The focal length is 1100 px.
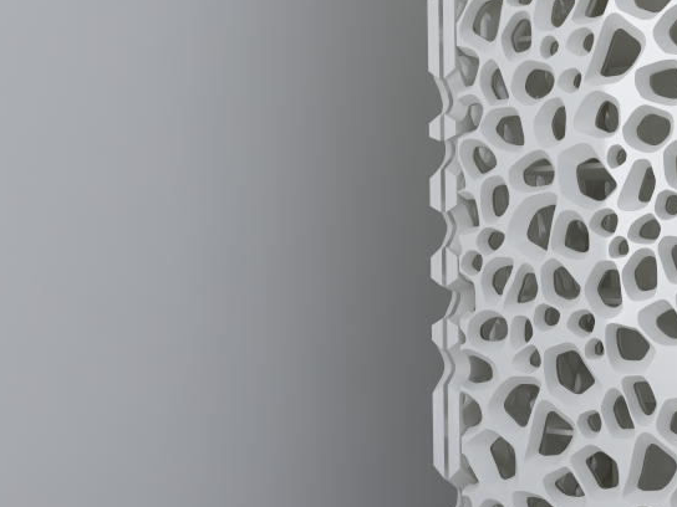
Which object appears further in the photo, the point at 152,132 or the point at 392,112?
the point at 392,112

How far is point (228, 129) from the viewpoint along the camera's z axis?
15.6ft

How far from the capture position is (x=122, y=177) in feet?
14.2

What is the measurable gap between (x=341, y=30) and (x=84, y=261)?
1872 mm

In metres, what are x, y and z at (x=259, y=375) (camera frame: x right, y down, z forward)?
(-0.35, 0.54, 4.90)

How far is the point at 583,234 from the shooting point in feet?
15.9

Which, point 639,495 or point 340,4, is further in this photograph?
point 340,4

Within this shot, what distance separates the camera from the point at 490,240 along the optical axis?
407cm

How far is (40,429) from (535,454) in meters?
1.79

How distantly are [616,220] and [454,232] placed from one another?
83 cm

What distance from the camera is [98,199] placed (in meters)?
4.24

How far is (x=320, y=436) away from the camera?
5.21 m

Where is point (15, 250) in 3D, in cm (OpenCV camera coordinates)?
(-113, -1, 397)

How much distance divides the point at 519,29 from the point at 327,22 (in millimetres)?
1487

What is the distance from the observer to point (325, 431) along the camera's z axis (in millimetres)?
5244

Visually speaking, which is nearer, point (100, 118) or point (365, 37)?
point (100, 118)

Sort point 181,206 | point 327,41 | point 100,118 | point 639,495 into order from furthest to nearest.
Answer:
1. point 327,41
2. point 181,206
3. point 100,118
4. point 639,495

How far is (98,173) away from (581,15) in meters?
1.88

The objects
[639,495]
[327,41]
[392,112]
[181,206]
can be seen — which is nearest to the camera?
[639,495]

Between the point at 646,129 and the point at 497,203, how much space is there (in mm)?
915

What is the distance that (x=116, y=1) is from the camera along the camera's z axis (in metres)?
4.31

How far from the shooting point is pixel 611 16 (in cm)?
368

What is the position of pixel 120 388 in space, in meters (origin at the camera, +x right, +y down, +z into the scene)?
(-0.84, 0.52, 4.31)
